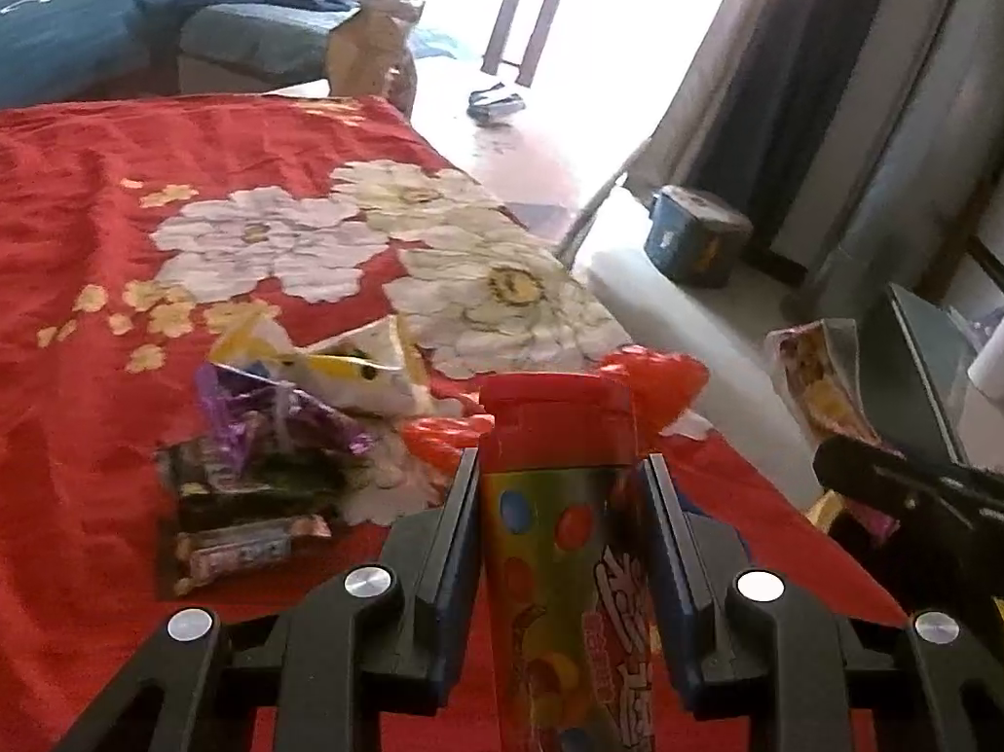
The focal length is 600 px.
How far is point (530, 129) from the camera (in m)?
1.297
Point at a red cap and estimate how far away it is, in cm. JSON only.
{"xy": [559, 423], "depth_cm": 10.1}
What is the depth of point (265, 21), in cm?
144.8
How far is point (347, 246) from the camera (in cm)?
37.9
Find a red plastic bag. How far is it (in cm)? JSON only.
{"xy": [648, 381], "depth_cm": 27.3}
